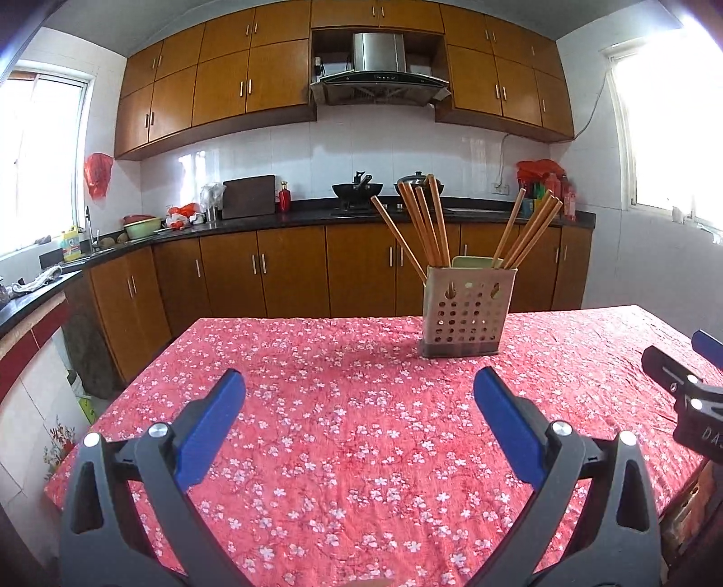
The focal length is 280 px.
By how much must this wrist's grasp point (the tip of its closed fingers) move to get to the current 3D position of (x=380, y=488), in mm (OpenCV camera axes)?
(17, 134, 69)

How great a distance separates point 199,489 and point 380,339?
35.4 cm

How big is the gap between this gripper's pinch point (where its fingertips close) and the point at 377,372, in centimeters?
25.4

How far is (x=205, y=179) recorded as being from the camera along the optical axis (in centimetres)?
177.1

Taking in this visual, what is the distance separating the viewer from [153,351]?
133.6cm

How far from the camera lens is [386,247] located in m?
1.463

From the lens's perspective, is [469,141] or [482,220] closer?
[482,220]

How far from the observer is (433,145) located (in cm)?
178.8

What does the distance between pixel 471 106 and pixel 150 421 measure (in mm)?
2026

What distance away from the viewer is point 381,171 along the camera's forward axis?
1838mm

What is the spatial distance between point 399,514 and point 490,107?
6.662ft

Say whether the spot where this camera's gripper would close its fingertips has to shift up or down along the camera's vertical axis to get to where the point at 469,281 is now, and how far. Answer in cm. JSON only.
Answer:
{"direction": "up", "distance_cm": 5.2}

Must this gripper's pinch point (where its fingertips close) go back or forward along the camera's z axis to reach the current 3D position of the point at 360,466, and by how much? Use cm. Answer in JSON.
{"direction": "forward", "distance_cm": 9.4}

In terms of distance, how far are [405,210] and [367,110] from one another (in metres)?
0.897

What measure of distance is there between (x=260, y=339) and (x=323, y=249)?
1.036 m

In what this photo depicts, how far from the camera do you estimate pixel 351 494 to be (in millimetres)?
193

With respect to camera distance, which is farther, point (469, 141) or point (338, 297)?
point (469, 141)

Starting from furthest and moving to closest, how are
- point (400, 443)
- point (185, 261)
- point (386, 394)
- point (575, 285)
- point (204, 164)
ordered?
point (204, 164), point (575, 285), point (185, 261), point (386, 394), point (400, 443)

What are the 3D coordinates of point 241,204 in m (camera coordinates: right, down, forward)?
(-0.851, -0.651, 1.792)

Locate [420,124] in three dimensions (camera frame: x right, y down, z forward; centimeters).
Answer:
(44.3, -125.4, 173.1)

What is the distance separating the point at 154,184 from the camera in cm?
173.1

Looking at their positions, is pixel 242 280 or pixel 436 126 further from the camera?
pixel 436 126

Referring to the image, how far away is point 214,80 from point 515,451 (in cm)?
210.1

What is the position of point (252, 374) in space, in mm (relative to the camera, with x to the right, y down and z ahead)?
(-154, 113, 365)

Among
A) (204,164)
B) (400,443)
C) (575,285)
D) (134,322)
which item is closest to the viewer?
(400,443)

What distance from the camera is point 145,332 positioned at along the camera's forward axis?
127.6cm

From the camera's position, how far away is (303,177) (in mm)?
1824
